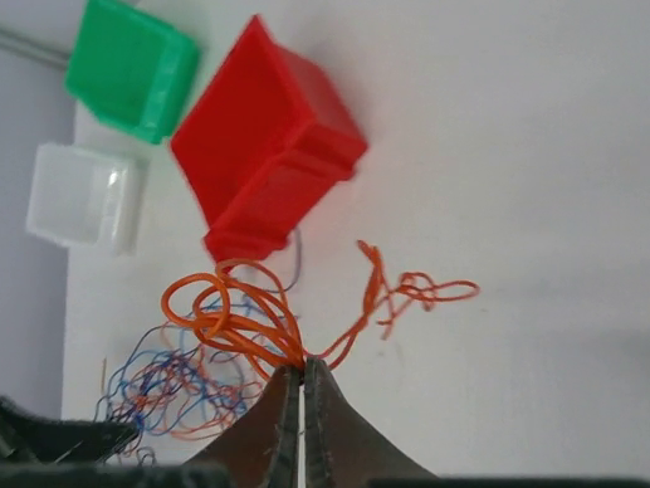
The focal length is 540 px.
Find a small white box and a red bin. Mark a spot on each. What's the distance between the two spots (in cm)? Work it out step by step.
Small white box: pixel (83, 208), depth ≈ 69.5 cm
Red bin: pixel (254, 183), depth ≈ 39.1 cm
Gap in the image plane ≈ 24.8 cm
Depth gap = 69.5 − 39.1 = 30.4 cm
Total distance = √(gap in the image plane² + depth gap²) = √(24.8² + 30.4²) = 39.2 cm
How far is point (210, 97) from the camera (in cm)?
43.8
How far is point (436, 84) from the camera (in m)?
0.37
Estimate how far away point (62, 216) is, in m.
0.70
